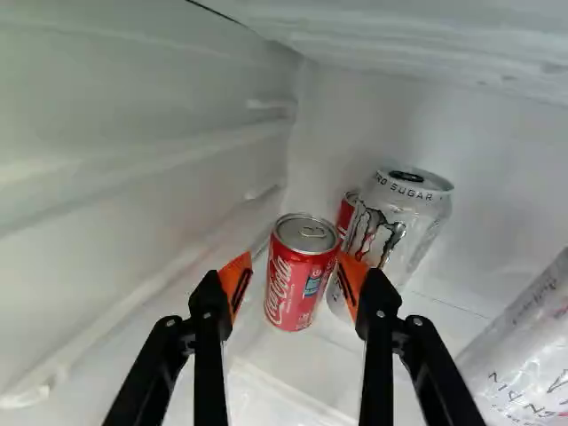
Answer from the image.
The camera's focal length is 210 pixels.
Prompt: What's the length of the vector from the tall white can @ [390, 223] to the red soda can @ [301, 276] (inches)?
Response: 2.9 inches.

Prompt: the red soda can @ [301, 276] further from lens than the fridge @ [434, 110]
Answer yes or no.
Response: No.

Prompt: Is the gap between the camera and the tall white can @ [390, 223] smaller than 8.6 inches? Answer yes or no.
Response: Yes.

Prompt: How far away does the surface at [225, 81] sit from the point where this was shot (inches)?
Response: 5.4 inches.

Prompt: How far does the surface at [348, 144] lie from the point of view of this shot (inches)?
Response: 9.1 inches.

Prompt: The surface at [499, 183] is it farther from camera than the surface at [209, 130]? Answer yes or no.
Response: Yes.

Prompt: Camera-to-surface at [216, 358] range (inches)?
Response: 3.9 inches.

